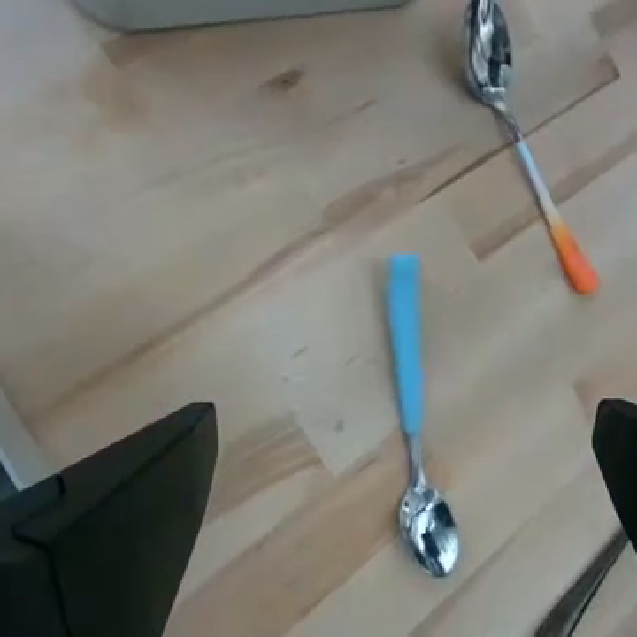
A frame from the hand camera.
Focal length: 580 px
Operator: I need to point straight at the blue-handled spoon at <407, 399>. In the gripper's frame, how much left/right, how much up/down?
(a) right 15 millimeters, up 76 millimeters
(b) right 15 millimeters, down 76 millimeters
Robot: (b)
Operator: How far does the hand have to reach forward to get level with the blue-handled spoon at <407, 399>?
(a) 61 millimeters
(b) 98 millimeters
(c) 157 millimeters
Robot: (c)
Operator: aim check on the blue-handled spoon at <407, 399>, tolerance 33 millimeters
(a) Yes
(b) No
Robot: (b)
